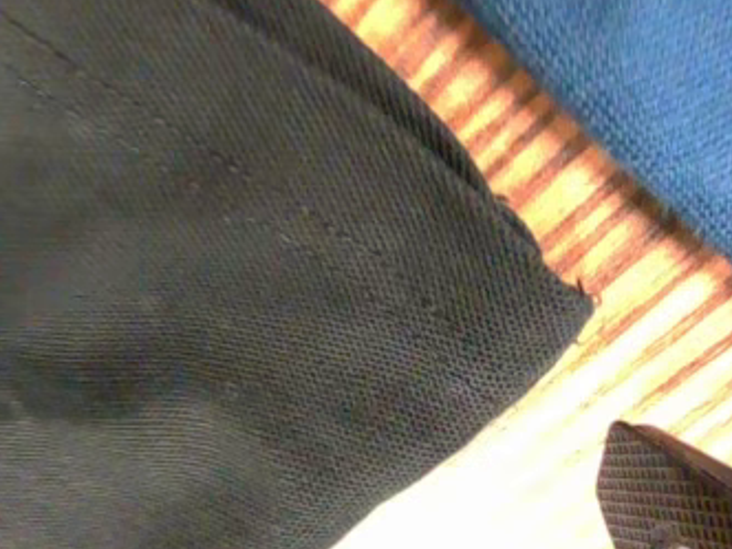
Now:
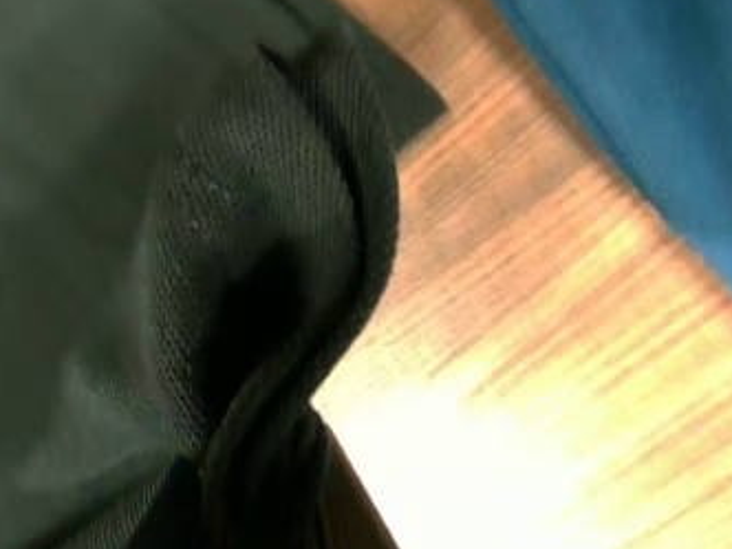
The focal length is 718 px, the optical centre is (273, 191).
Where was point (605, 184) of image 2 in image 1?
out of view
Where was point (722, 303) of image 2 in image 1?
[538, 119]
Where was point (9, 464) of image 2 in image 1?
out of view
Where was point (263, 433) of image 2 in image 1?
on the gripper
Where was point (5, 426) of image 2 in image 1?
out of view
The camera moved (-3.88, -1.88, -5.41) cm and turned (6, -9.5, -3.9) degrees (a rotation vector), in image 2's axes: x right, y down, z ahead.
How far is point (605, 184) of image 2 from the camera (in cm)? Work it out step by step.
In image 1: out of view, so can't triangulate
Depth ≈ 13.4 cm
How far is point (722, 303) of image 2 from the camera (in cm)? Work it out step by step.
In image 1: (538, 119)
Lens distortion: small
Corrected for the turn = (538, 119) rotated by (-6, 9.5, 3.9) degrees = (684, 216)
Shift in y = 216 − 303 = -87 px
Pixels from centre = 216 − 191 = 25 px
Depth = (focal length × move down − pixels from centre × move ahead) ÷ shift = (718 × (-1.88) − 25 × (-5.41)) ÷ (-87) = (-1349.84 − (-135.25)) ÷ (-87) = -1214.59 ÷ (-87) = 14.0 cm
